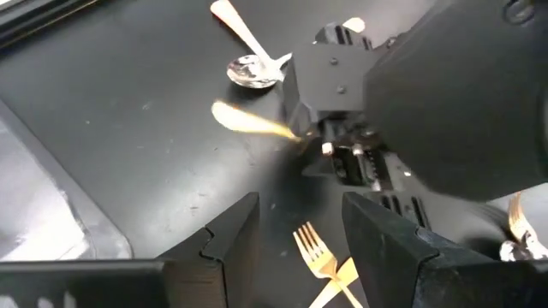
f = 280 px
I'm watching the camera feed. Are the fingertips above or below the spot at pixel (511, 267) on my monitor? In the photo, the fingertips are above the spot at pixel (511, 267).
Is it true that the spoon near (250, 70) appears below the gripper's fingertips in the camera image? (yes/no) No.
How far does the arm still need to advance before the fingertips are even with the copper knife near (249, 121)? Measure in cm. Roughly 18.5 cm.
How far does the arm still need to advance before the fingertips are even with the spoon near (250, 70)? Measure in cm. Roughly 18.9 cm.
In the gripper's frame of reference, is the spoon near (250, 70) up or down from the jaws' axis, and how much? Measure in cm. Looks like 4.2 cm up.
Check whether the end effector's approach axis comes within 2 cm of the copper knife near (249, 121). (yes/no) no
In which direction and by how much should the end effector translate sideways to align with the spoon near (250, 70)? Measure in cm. Around 3.7 cm to the left.
